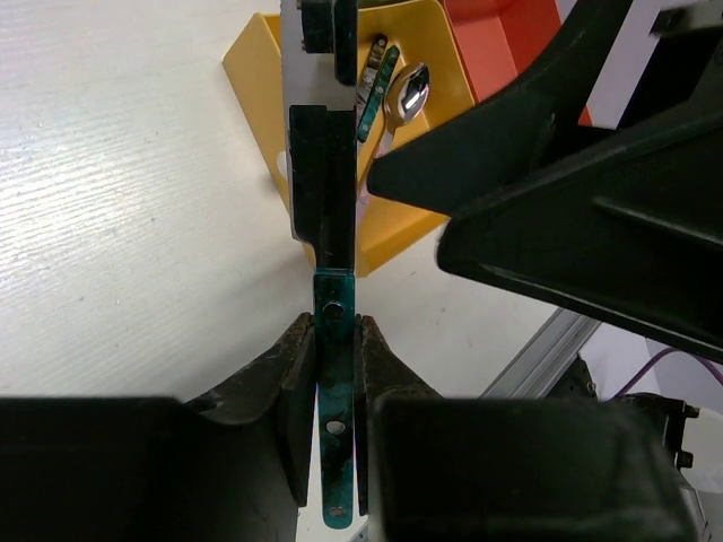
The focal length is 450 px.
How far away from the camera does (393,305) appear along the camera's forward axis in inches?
16.09

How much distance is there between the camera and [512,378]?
19.80 inches

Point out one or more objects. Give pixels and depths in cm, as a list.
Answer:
- spoon (407,96): 40.7 cm

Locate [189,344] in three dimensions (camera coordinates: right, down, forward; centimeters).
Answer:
(-11.0, 4.7, 29.7)

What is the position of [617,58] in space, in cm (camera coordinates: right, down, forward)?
(34.2, -28.2, 56.8)

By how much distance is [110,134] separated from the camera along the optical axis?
277mm

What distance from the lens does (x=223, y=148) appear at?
0.322 m

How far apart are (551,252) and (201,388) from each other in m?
0.264

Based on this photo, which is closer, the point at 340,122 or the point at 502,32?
the point at 340,122

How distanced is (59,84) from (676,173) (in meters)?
0.312

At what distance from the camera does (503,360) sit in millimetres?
500

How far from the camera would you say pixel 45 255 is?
9.94 inches

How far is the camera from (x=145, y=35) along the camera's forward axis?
29.4 cm

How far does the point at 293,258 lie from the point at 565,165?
0.273 meters

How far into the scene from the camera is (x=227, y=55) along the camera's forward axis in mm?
316

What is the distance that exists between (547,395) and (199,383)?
1.360ft

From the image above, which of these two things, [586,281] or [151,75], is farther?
[151,75]

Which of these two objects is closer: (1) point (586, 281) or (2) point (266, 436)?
(2) point (266, 436)
